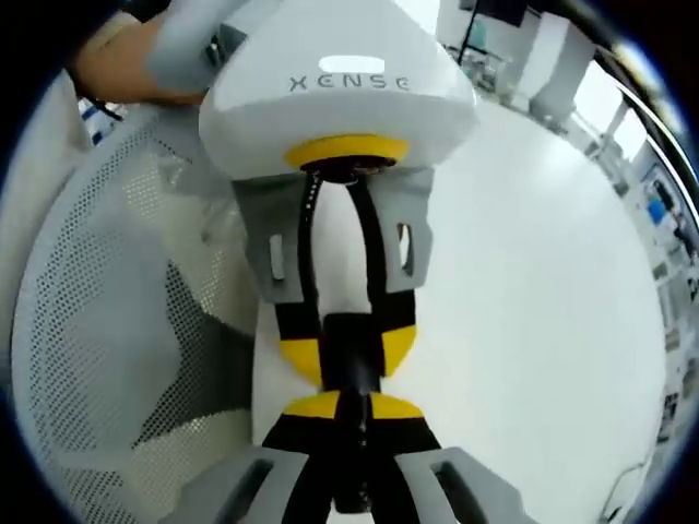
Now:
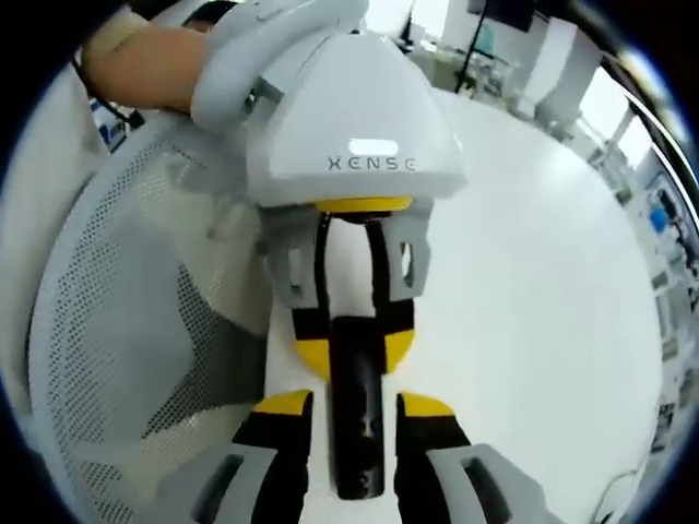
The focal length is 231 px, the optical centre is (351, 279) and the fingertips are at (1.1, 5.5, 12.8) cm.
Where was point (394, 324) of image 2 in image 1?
[393, 320]
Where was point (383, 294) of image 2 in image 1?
[380, 285]
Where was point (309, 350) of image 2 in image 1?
[297, 352]
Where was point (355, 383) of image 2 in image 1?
[351, 387]
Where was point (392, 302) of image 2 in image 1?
[390, 294]
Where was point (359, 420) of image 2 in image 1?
[358, 428]
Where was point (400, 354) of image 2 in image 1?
[401, 354]
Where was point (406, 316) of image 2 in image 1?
[407, 310]
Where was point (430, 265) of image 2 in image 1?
[432, 252]
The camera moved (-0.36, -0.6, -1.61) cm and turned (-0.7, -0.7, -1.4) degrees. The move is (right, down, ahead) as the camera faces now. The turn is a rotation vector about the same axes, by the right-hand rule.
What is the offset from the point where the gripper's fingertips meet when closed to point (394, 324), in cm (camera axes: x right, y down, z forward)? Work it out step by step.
Match in image 1: (393, 320)
Lens distortion: small
Corrected for the turn = (393, 320) rotated by (0.7, 0.7, 1.4) degrees = (395, 318)
Shift in y = 318 - 324 = -6 px, too small to triangulate
Depth ~ 14.2 cm
Right of the camera = (x - centre x) * depth / focal length = (394 - 351) * 14.2 / 231 = 2.6 cm
Down from the camera = (y - centre y) * depth / focal length = (324 - 279) * 14.2 / 231 = 2.8 cm
Offset = (right, down, depth) - fingertips = (2.6, 2.8, 14.2) - (1.1, 5.5, 12.8) = (1.5, -2.7, 1.4) cm
Is that point where the fingertips would close? no
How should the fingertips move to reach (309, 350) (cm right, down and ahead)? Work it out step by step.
Match in image 1: (297, 352)
Lens distortion: small
Corrected for the turn = (297, 352) rotated by (0.7, 0.7, 1.4) degrees = (298, 347)
Shift in x = 298 - 309 = -11 px
Pixels from centre = 298 - 351 = -53 px
Depth = (focal length * move right - pixels from centre * move ahead) / shift = (231 * (-0.36) - (-53) * (-1.61)) / (-11) = (-83.16 - 85.33) / (-11) = -168.49 / (-11) = 15.3 cm
Right of the camera ~ -2.9 cm
Down from the camera ~ 4.9 cm
Offset = (right, down, depth) - fingertips = (-2.9, 4.9, 15.3) - (1.1, 5.5, 12.8) = (-4.0, -0.6, 2.5) cm
Is that point where the fingertips would close? no
